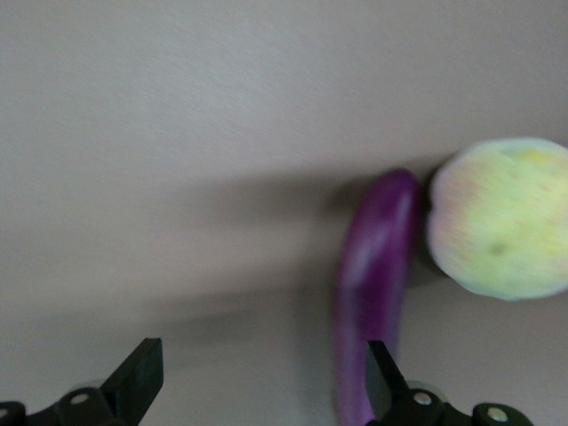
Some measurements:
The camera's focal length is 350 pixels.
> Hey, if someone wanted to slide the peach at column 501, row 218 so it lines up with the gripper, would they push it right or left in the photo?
left
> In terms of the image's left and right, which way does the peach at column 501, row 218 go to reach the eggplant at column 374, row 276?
left
